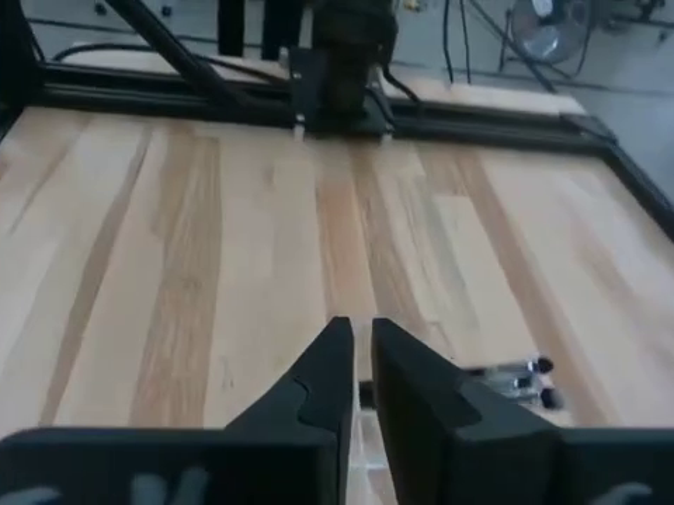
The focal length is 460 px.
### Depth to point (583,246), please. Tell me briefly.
About 486 millimetres.

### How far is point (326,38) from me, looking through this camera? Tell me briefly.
Around 492 millimetres.

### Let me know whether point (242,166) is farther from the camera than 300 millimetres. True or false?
True

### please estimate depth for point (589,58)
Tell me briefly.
About 3357 millimetres from the camera.

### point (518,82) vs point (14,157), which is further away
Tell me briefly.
Point (518,82) lies farther out.

